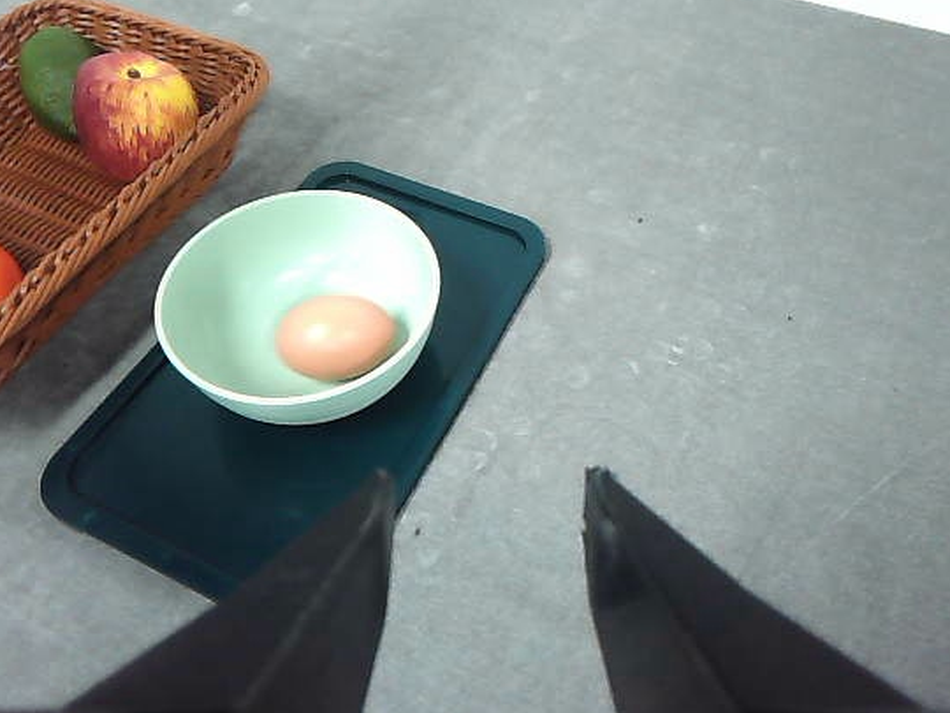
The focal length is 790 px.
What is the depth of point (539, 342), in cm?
43.9
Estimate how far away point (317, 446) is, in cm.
39.6
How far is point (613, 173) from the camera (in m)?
0.522
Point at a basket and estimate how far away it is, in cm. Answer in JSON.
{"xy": [32, 187], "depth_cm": 50.7}
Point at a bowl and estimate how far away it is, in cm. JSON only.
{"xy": [245, 284], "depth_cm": 42.4}
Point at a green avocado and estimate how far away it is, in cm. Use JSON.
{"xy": [55, 64], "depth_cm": 49.3}
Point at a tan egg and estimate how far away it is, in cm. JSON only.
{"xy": [335, 337], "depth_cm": 38.6}
